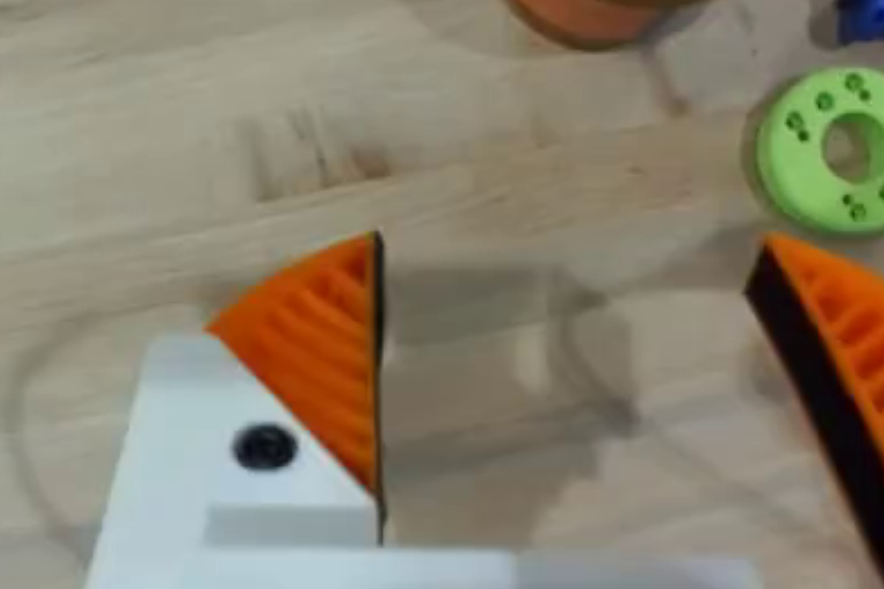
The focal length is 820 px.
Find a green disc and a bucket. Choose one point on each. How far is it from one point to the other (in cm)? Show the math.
Green disc: pixel (855, 98), depth ≈ 41.8 cm
Bucket: pixel (595, 7), depth ≈ 39.2 cm
Gap in the image plane ≈ 14.4 cm
Depth gap = 41.8 - 39.2 = 2.6 cm
Total distance = √(gap in the image plane² + depth gap²) = √(14.4² + 2.6²) = 14.6 cm
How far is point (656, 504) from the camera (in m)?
0.433
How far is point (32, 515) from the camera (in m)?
0.434
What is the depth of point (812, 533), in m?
0.438
